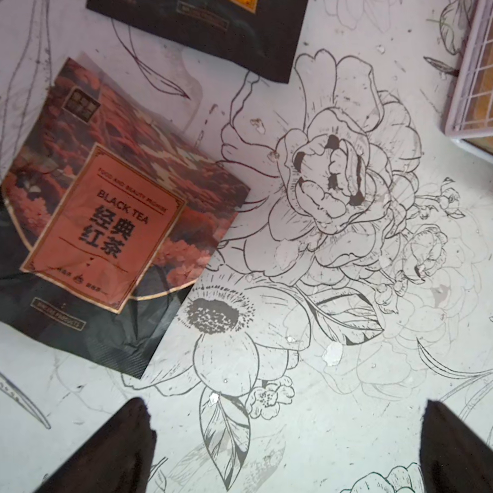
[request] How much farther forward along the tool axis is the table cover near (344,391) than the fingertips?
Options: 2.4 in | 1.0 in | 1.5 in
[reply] 2.4 in
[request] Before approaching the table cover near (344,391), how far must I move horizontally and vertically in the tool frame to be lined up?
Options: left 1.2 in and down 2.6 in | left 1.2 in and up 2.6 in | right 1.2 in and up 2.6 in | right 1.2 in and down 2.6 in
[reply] right 1.2 in and down 2.6 in
